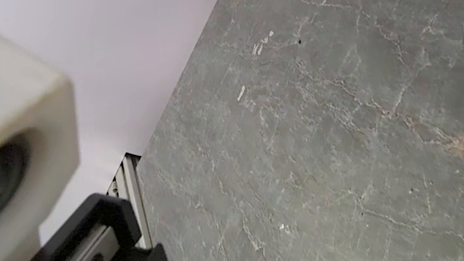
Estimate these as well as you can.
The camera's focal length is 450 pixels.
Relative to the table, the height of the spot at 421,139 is 0.000 m.
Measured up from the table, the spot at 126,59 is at 0.066 m.
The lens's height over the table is 0.246 m.
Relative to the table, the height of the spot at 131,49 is 0.066 m.
